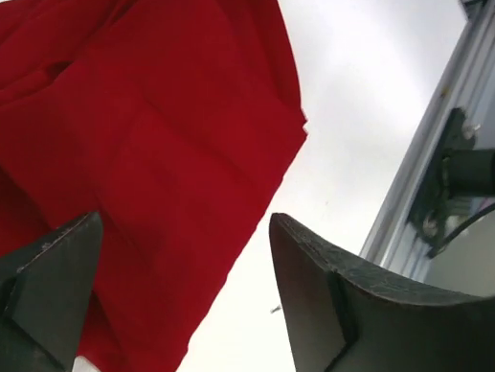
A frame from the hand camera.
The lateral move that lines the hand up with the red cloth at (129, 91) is 29 millimeters left.
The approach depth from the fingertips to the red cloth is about 84 millimeters.
